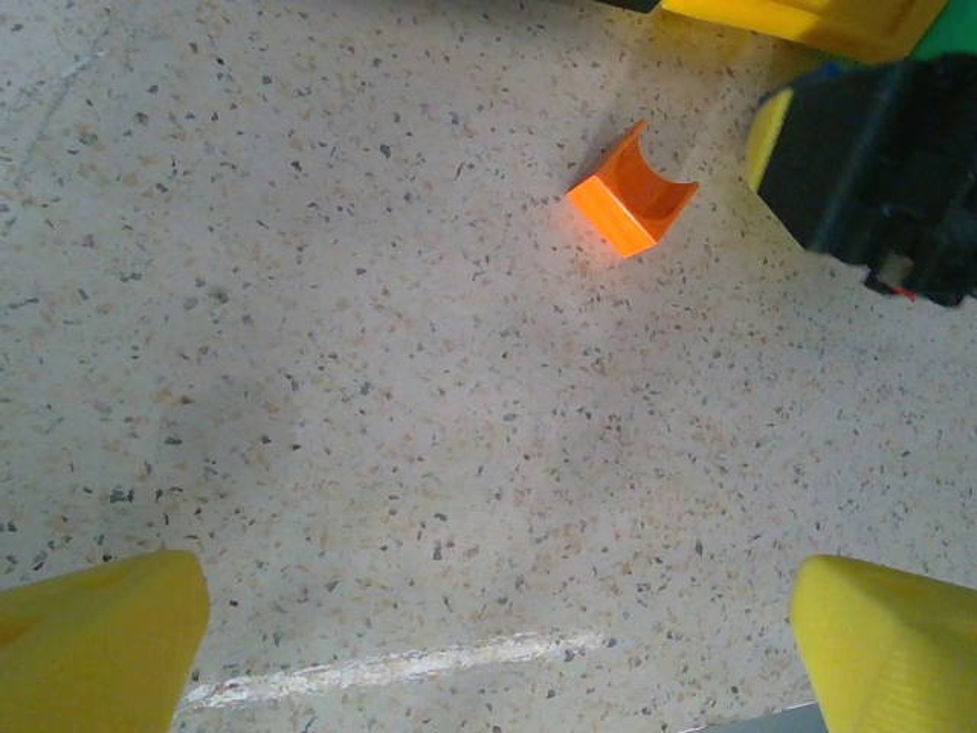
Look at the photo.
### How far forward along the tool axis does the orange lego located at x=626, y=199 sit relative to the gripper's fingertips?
Looks like 13.5 cm.

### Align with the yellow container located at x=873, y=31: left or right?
I'd say right.

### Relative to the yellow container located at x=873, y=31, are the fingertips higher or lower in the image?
The fingertips are lower in the image.

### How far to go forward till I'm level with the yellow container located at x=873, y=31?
Roughly 19.2 cm ahead of the tips.

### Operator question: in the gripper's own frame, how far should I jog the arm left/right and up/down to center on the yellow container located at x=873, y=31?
Shift 14.1 cm right and 8.4 cm up.

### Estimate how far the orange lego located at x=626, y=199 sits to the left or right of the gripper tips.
Just about 4.2 cm right.

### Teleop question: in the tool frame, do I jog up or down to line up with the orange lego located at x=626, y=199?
The gripper should go up.

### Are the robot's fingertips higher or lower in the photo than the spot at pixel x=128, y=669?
The robot's fingertips are higher in the photo.

